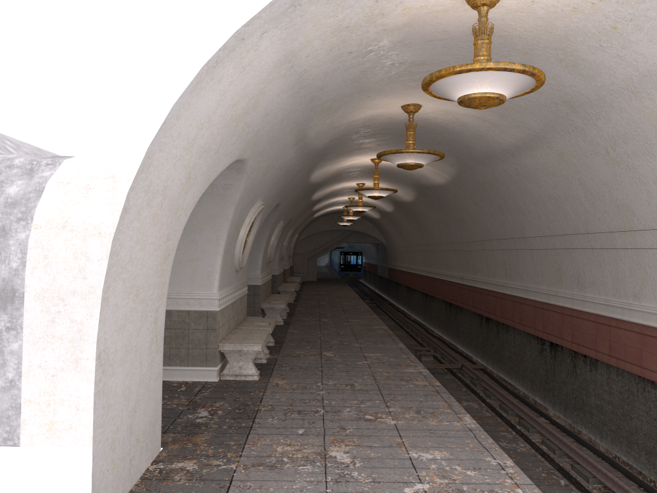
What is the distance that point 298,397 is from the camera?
23.3 feet

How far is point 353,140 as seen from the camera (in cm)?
1060

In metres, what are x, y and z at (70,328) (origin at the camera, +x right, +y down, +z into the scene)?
(-2.35, 0.74, 5.17)

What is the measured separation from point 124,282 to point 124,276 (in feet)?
0.17

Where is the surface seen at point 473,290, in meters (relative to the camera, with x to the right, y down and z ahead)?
(3.90, 1.18, 15.26)

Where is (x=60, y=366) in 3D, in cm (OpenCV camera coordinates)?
(-243, 109, 517)

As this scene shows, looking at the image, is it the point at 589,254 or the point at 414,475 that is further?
the point at 589,254

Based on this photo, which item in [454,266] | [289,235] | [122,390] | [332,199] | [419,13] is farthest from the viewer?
[332,199]

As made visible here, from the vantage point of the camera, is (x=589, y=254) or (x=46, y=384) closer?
(x=46, y=384)

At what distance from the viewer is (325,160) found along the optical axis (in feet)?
38.3

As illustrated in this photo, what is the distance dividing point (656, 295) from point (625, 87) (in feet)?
9.25

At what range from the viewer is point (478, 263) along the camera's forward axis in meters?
14.7

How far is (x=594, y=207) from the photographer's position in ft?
26.3

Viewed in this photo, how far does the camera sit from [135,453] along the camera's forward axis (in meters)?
4.40

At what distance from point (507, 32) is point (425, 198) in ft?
36.3

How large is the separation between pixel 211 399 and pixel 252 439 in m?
1.58

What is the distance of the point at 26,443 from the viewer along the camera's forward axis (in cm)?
516

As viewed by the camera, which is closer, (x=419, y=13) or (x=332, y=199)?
(x=419, y=13)

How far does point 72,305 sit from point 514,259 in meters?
9.25

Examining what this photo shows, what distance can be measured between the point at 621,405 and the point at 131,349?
6907 millimetres

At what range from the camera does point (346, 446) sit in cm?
534

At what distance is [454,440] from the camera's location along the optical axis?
557cm

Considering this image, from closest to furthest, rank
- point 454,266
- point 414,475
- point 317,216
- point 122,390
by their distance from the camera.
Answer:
point 122,390, point 414,475, point 454,266, point 317,216
